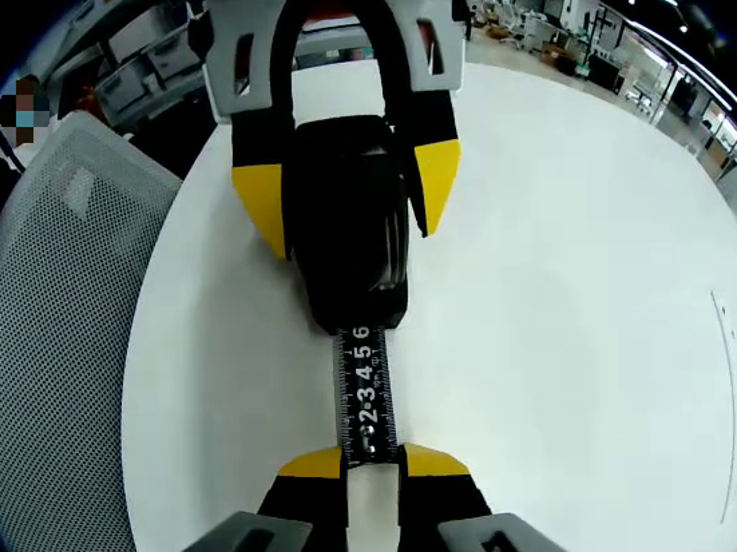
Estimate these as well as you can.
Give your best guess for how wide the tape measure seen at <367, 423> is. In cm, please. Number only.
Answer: 2.2
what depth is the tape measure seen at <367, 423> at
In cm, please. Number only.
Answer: 11.3
